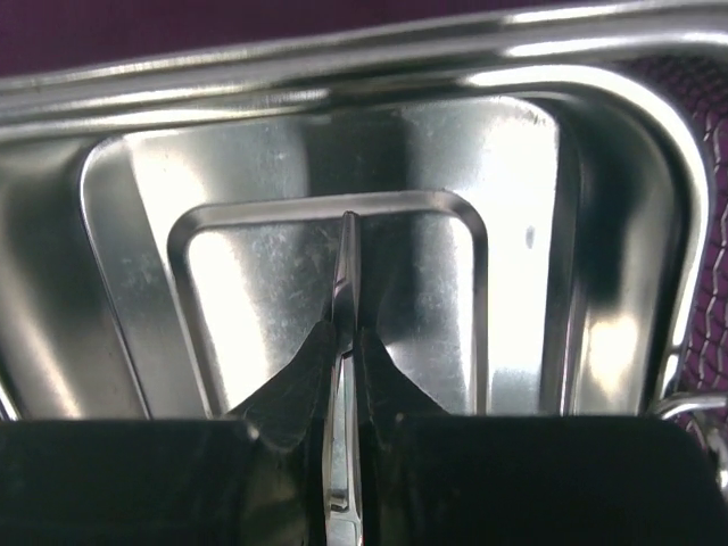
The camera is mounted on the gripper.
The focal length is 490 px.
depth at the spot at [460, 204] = 14 cm
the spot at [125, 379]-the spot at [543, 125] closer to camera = the spot at [543, 125]
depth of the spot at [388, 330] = 16 cm
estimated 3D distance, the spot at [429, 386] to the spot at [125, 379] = 10 cm
